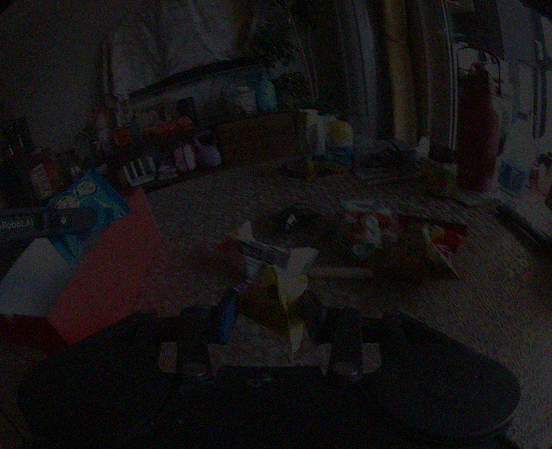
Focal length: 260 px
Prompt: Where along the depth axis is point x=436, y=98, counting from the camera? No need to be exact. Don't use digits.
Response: one hundred eight centimetres

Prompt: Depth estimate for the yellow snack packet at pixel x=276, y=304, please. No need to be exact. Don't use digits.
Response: twelve centimetres

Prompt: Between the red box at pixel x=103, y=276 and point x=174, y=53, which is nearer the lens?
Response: the red box at pixel x=103, y=276

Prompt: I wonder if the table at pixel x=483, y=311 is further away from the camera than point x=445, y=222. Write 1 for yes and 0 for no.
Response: 0

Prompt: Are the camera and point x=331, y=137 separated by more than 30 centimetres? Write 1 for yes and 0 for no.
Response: 1

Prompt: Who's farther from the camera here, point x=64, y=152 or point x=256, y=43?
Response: point x=64, y=152

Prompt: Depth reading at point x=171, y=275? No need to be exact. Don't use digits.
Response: thirty-four centimetres

